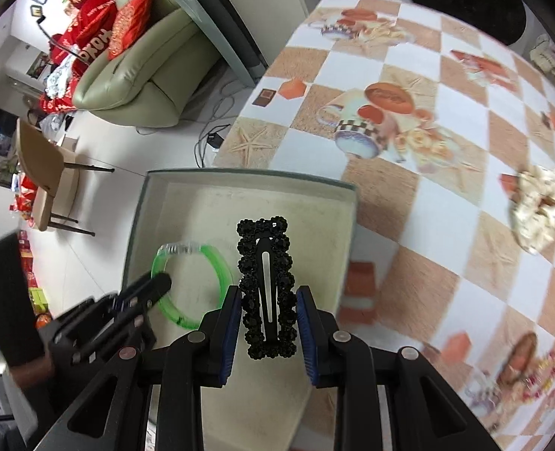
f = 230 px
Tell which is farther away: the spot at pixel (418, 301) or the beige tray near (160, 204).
the beige tray near (160, 204)
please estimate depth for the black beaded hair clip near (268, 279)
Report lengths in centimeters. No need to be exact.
roughly 12 cm
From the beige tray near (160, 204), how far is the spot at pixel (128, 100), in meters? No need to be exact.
roughly 0.74 m
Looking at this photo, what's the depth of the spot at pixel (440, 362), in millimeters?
roughly 133 mm
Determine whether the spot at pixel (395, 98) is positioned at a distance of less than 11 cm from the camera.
nope
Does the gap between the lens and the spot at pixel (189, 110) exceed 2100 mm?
nope
